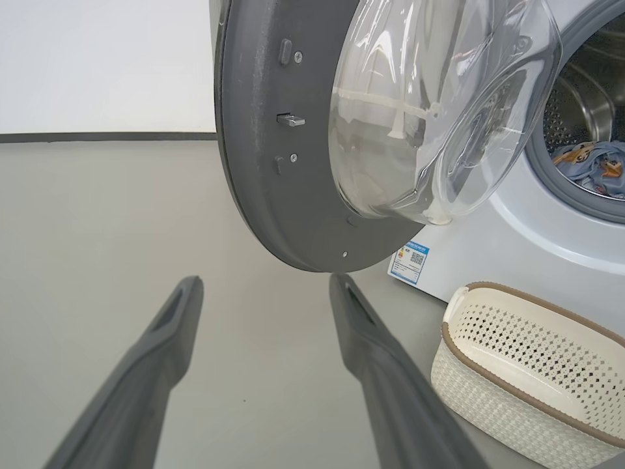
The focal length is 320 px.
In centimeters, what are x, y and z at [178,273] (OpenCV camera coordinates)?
(-32.9, 9.7, 75.6)

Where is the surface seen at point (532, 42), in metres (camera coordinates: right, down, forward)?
(0.205, -0.180, 0.310)

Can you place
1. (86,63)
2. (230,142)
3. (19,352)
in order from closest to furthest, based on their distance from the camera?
(230,142) → (19,352) → (86,63)

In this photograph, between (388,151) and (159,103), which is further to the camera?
(159,103)

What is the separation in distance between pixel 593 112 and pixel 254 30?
825mm

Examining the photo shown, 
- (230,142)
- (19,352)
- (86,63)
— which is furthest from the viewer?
(86,63)

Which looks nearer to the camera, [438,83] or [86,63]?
[438,83]

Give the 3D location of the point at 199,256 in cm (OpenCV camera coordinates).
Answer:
(-29.9, 6.0, 81.8)

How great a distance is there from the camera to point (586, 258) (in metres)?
0.56

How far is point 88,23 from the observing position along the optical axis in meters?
1.22

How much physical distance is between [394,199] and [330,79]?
0.418 ft

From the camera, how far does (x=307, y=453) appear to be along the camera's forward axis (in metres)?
0.47

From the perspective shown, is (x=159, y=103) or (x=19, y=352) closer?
(x=19, y=352)

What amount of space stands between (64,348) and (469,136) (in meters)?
0.72

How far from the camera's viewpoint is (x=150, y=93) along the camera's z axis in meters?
1.40

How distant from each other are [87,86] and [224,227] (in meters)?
1.09

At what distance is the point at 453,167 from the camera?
0.32 m

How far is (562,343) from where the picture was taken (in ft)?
1.94

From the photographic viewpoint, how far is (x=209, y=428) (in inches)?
18.74

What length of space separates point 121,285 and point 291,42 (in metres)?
0.69

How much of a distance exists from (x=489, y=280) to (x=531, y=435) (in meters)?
0.27

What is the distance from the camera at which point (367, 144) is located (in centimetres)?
29.2

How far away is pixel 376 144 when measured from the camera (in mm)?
289
